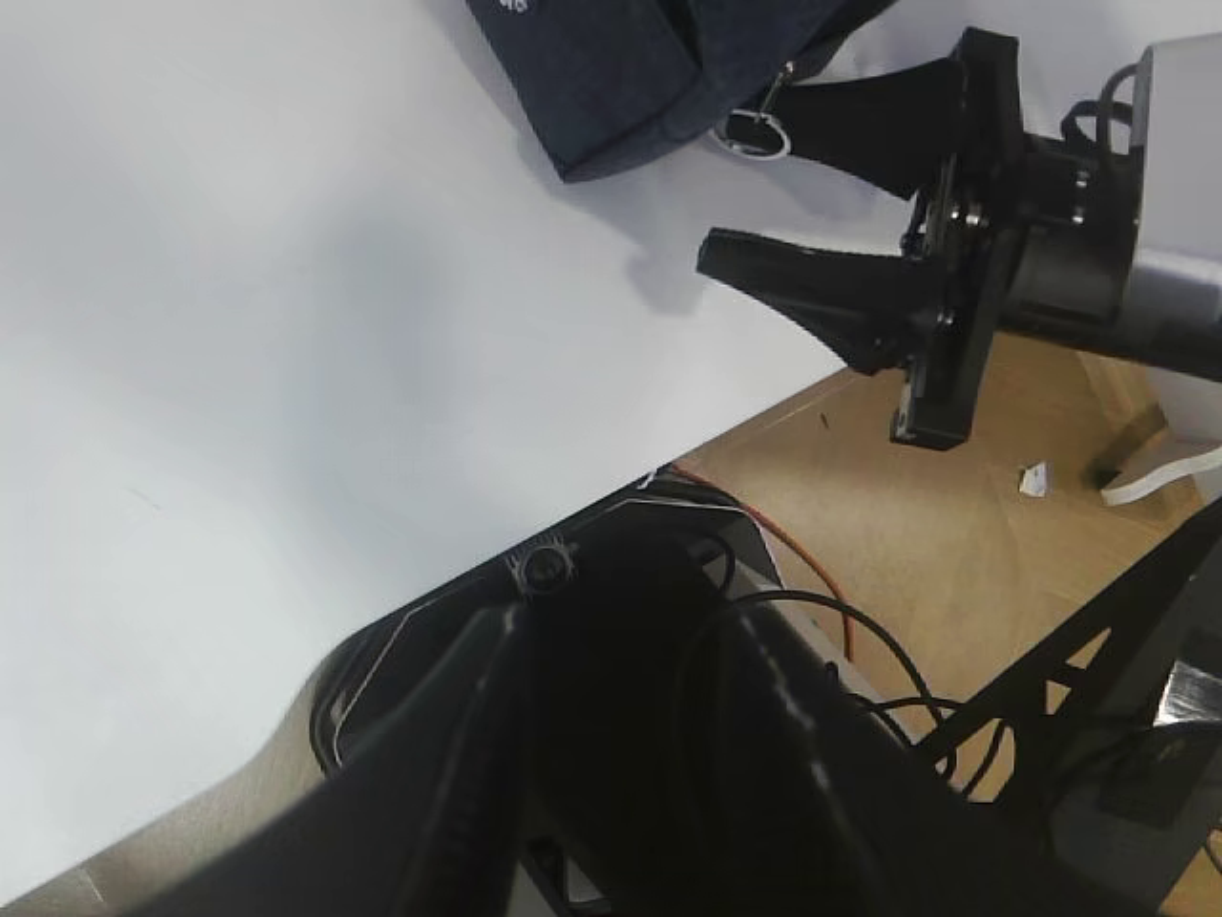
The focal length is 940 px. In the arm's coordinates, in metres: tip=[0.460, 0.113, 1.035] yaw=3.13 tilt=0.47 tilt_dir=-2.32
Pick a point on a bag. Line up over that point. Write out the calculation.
Bag: pixel (621, 81)
Where the gripper would land: (399, 490)
Error right in the image ≈ 0.063 m
Error up in the image ≈ 0.143 m
Image right, in the arm's axes = (cos(yaw), sin(yaw)) = (cos(3.13), sin(3.13)) = (-1.000, 0.012)
Image up, in the arm's axes = (-sin(yaw), cos(yaw)) = (-0.012, -1.000)
Move = error right × image right + error up × image up = 0.063 × (-1.000, 0.012) + 0.143 × (-0.012, -1.000) = (-0.065, -0.142) m
New position = tip + move = (0.460, 0.113) + (-0.065, -0.142) = (0.395, -0.029) m
Length of the move = √((-0.065)² + (-0.142)²) = 0.156 m
Lined up already (within 0.02 m)? 0.156 ≥ 0.02, so no
